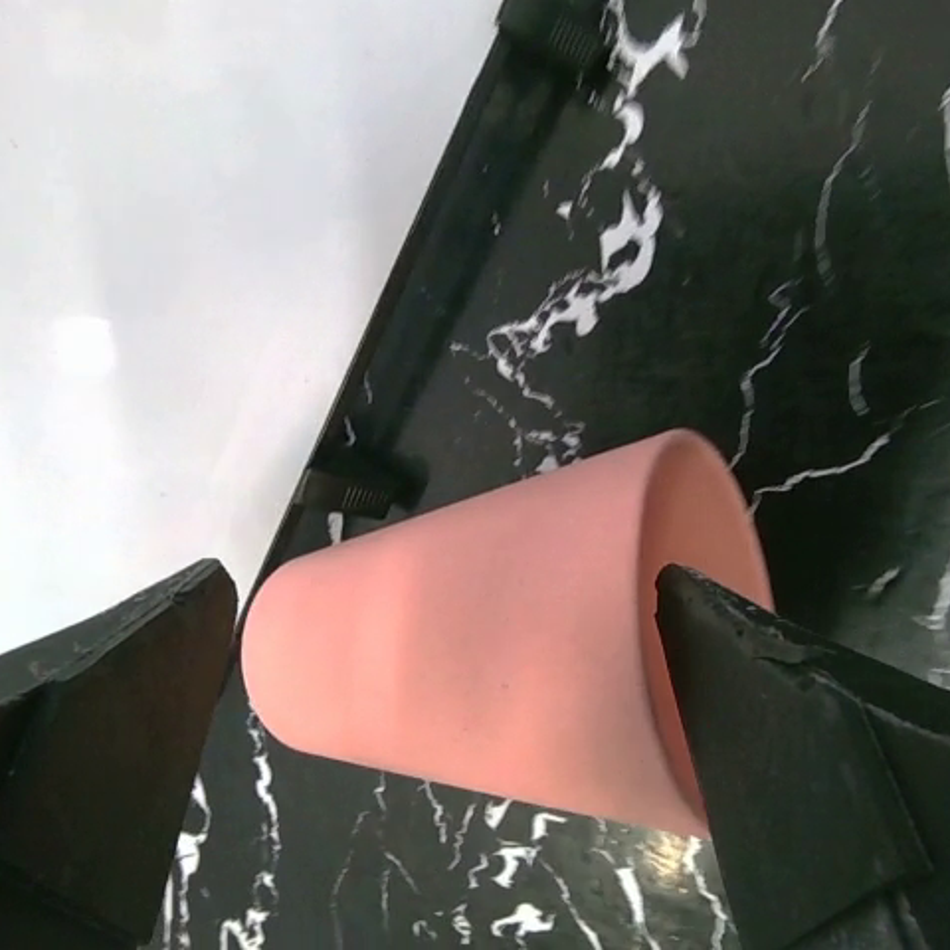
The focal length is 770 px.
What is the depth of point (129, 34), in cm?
17.6
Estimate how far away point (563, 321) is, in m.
0.228
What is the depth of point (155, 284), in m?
0.205
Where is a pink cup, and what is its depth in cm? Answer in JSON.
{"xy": [493, 664], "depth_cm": 15.6}
